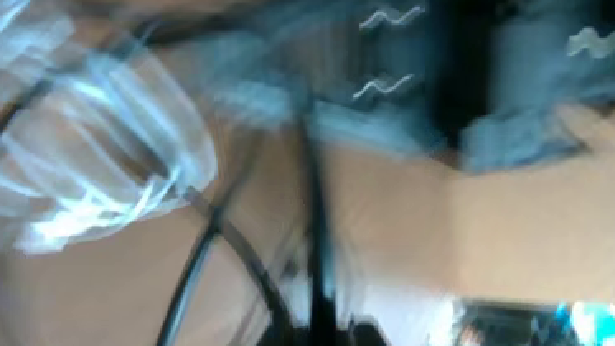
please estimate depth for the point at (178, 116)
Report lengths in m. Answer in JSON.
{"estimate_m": 0.410}
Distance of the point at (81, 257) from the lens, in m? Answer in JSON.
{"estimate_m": 0.339}
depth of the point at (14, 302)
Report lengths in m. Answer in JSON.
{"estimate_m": 0.303}
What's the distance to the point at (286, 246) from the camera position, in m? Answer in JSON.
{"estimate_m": 0.527}
